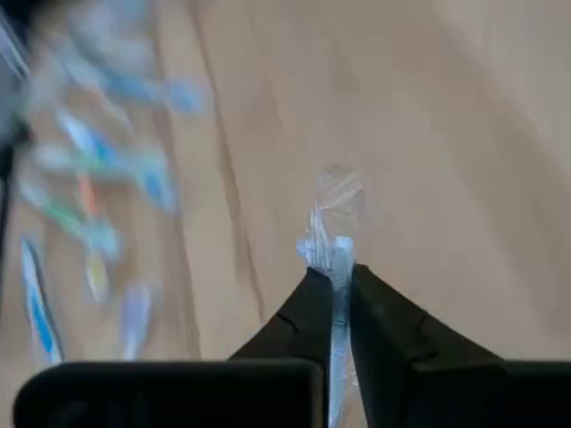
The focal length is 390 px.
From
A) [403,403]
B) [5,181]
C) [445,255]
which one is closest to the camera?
[403,403]

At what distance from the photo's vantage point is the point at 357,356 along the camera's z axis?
8.6 cm

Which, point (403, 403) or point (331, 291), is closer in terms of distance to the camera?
point (403, 403)

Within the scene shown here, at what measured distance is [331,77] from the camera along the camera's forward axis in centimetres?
29.9

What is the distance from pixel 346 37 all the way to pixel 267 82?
74 mm

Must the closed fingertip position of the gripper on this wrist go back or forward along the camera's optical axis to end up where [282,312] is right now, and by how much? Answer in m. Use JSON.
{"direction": "back", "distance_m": 0.033}

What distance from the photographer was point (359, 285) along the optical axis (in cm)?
8.9

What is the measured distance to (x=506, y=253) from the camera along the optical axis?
0.665ft

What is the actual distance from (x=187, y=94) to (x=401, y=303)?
0.324 m

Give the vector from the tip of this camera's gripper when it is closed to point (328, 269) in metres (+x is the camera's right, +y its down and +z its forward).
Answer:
(-0.003, -0.004, -0.009)

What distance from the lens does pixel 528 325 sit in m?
0.186

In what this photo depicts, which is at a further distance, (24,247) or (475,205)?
(24,247)

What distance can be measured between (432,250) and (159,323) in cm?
18.5

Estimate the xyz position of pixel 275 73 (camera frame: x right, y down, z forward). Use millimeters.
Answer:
(-8, -119, 324)

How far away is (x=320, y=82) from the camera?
30.1cm

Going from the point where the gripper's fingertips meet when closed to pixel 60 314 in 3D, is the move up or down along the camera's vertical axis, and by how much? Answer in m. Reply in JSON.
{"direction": "down", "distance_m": 0.059}

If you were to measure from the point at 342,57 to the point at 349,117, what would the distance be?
60 millimetres

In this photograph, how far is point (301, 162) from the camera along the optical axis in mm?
277

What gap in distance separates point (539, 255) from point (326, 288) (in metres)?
0.165

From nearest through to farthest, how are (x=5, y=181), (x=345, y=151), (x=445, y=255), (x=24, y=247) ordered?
(x=445, y=255)
(x=345, y=151)
(x=24, y=247)
(x=5, y=181)

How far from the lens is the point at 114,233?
1.033 feet

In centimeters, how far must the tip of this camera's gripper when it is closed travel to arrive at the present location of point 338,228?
13.8

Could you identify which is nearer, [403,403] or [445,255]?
[403,403]

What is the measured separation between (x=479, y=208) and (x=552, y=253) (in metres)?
0.043

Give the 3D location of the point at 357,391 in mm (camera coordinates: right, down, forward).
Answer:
(39, 95, 204)

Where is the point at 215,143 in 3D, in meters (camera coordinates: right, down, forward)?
(-0.056, -0.058, 0.315)

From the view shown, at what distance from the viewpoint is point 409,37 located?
286 mm
